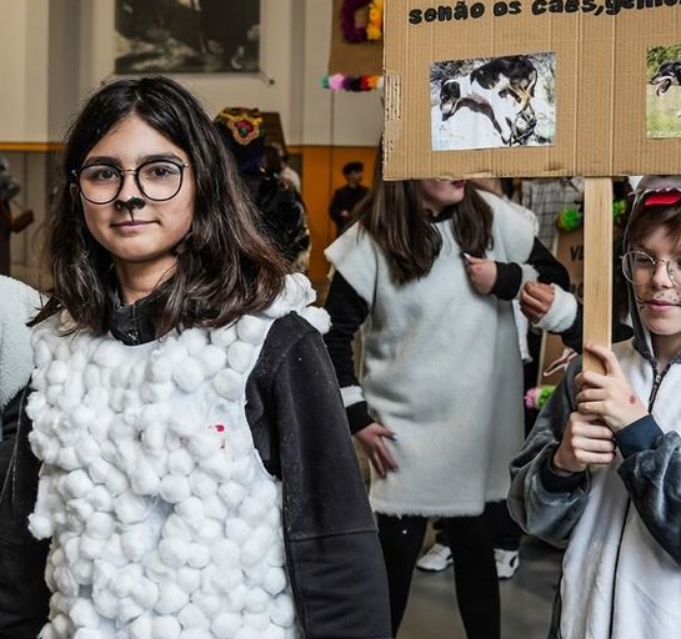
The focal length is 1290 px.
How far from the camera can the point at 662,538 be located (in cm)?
173

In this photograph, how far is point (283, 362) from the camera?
57.5 inches

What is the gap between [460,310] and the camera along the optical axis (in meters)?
3.16

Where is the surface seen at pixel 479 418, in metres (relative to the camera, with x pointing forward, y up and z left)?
(3.16, -0.24, -0.34)

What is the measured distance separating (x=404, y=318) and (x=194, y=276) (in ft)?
5.56

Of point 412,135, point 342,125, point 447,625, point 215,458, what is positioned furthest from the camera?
point 342,125

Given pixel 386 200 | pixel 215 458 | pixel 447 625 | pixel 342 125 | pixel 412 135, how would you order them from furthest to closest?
1. pixel 342 125
2. pixel 447 625
3. pixel 386 200
4. pixel 412 135
5. pixel 215 458

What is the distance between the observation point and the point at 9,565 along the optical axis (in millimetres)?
1614

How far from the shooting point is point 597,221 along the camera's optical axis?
166cm

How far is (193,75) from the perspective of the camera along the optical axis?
13.0 m

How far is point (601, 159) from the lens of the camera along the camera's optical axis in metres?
1.63

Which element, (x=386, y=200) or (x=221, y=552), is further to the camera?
(x=386, y=200)

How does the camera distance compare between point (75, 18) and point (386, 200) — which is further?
point (75, 18)

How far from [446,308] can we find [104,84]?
67.6 inches

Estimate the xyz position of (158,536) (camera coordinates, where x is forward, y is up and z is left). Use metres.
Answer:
(1.46, -0.25, 0.21)

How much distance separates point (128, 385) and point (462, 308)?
177 centimetres

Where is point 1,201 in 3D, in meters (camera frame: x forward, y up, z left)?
(11.33, 1.03, 2.97)

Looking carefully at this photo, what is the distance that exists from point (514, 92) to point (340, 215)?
872 centimetres

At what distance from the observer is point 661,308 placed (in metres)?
1.87

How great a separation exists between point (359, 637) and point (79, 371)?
17.7 inches

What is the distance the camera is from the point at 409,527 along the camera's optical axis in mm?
3151

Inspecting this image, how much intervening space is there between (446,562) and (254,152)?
90.5 inches

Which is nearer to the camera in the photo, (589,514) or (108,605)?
(108,605)
